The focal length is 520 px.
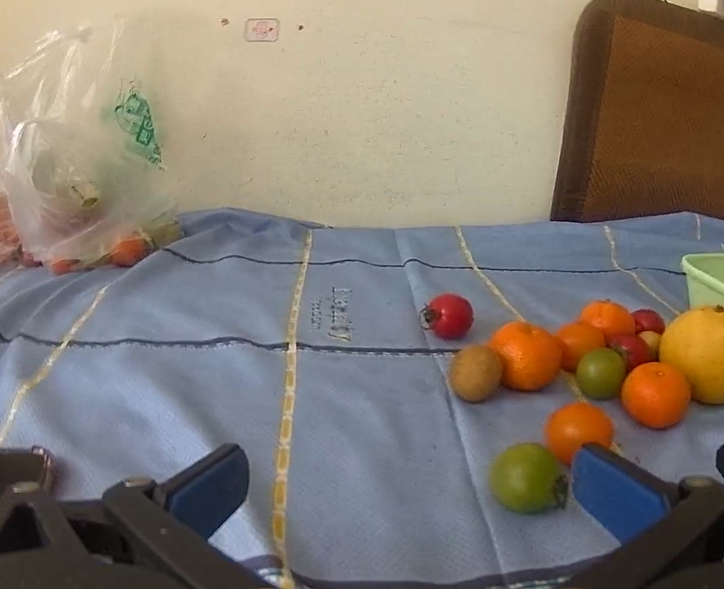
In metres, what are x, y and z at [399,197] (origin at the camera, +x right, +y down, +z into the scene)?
(0.039, -0.104, 0.545)

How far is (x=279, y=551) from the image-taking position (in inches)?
6.66

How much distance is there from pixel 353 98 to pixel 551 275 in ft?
0.859

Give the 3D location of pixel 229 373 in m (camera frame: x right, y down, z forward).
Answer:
(-0.074, 0.043, 0.278)

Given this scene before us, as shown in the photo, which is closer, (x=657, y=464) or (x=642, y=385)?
(x=657, y=464)

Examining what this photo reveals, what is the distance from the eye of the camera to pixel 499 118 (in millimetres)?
511

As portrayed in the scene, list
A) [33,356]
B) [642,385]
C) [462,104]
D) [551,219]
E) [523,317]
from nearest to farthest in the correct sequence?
[642,385] < [33,356] < [523,317] < [462,104] < [551,219]

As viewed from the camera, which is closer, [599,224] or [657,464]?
[657,464]

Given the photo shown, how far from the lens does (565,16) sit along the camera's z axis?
462 millimetres

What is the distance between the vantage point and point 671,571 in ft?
0.195

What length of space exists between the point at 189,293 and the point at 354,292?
4.95 inches

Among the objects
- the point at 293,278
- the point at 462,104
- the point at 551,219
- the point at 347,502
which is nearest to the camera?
the point at 347,502

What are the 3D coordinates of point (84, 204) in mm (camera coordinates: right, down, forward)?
(-256, -85, 420)

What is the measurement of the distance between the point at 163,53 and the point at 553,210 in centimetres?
45.5

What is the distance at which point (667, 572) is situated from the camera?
0.059 meters

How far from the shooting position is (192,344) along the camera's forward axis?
0.999 feet

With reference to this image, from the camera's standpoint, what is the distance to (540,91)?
0.498 m

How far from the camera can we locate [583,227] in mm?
505

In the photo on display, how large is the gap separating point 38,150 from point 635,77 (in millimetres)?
592

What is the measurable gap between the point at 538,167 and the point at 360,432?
41.0cm

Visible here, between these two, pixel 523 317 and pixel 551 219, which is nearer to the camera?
pixel 523 317

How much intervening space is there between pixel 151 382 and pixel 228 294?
127 mm

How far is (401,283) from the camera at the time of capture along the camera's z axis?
1.339ft
